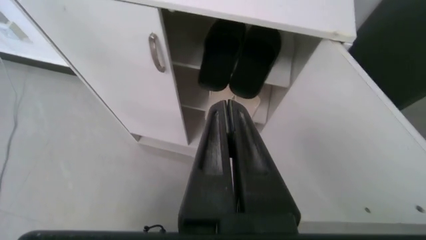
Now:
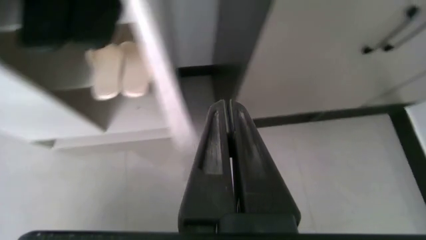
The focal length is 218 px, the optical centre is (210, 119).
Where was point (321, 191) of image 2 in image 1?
out of view
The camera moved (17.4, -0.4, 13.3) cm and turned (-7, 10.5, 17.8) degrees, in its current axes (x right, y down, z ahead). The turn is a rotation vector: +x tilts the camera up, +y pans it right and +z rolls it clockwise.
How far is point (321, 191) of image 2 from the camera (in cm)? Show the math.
Same point in image 1: out of view, so can't triangulate
Depth by eye ≈ 103.1 cm
